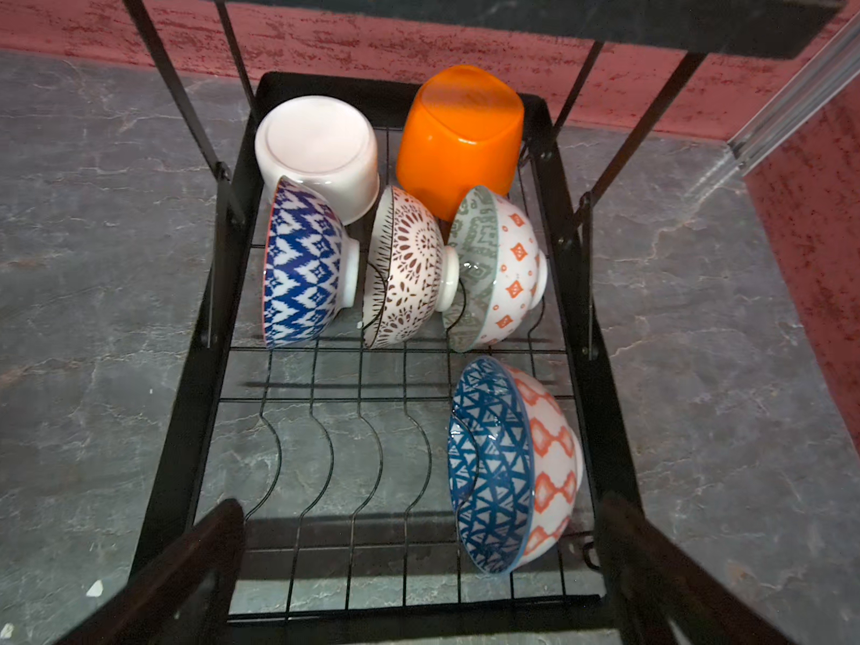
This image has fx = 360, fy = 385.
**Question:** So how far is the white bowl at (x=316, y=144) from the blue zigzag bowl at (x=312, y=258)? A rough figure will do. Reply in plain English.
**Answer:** About 128 millimetres, straight-line.

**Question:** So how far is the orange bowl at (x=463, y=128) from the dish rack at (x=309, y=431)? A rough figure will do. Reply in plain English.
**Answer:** About 256 millimetres, straight-line.

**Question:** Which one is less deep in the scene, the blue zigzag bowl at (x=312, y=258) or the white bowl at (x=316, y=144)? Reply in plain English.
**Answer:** The blue zigzag bowl is the nearer one.

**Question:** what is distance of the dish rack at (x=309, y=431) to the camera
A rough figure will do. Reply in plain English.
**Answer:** About 286 millimetres.

